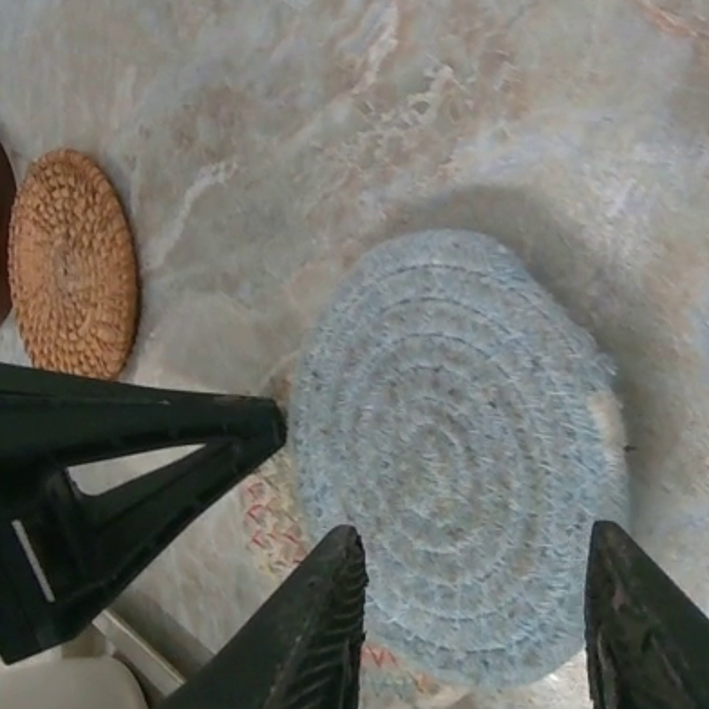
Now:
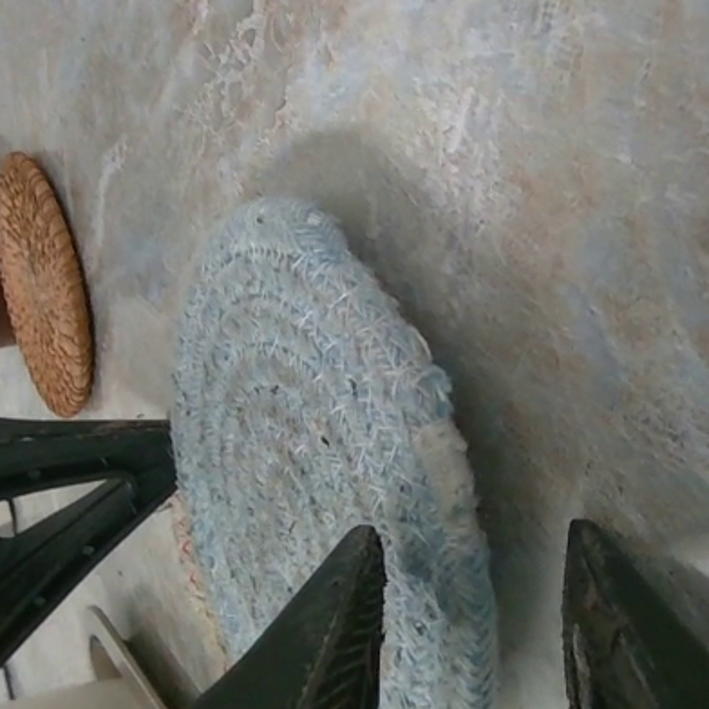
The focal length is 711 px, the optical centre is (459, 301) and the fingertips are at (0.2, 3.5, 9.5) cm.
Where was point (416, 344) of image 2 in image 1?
[587, 339]
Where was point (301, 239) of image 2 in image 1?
[495, 262]
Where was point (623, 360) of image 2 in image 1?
out of view
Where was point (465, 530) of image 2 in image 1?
[621, 460]
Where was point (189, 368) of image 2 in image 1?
[324, 352]
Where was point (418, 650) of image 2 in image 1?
[564, 546]
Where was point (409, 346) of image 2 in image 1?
[584, 339]
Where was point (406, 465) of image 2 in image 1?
[575, 418]
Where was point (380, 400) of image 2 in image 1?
[559, 374]
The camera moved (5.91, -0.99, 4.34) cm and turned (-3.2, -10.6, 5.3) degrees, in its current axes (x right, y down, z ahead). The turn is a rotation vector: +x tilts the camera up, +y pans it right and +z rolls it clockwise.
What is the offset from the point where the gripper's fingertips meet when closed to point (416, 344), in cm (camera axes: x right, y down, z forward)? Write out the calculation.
Match in image 1: (587, 339)
Lens distortion: small
With the camera's turn undone = (587, 339) rotated by (3.2, 10.6, -5.3) degrees = (730, 281)
Disparity in x = 730 - 416 = 314 px
Pixels from centre = 730 - 459 = 271 px
Depth = (focal length * move right - pixels from centre * move ahead) / disparity = (711 * 5.91 - 271 * 4.34) / 314 = (4202.01 - 1176.14) / 314 = 3025.87 / 314 = 9.6 cm
Right of the camera = (x - centre x) * depth / focal length = (416 - 459) * 9.6 / 711 = -0.6 cm
Down from the camera = (y - centre y) * depth / focal length = (344 - 301) * 9.6 / 711 = 0.6 cm
Offset = (right, down, depth) - fingertips = (-0.6, 0.6, 9.6) - (0.2, 3.5, 9.5) = (-0.8, -2.9, 0.1) cm
Between the fingers? no
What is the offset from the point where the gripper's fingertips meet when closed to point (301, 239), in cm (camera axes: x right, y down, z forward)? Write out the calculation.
Match in image 1: (495, 262)
Lens distortion: small
With the camera's turn undone = (495, 262) rotated by (3.2, 10.6, -5.3) degrees = (624, 211)
Disparity in x = 624 - 301 = 323 px
Pixels from centre = 624 - 459 = 165 px
Depth = (focal length * move right - pixels from centre * move ahead) / disparity = (711 * 5.91 - 165 * 4.34) / 323 = (4202.01 - 716.1) / 323 = 3485.91 / 323 = 10.8 cm
Right of the camera = (x - centre x) * depth / focal length = (301 - 459) * 10.8 / 711 = -2.4 cm
Down from the camera = (y - centre y) * depth / focal length = (239 - 301) * 10.8 / 711 = -0.9 cm
Offset = (right, down, depth) - fingertips = (-2.4, -0.9, 10.8) - (0.2, 3.5, 9.5) = (-2.6, -4.4, 1.3) cm
Between the fingers? no
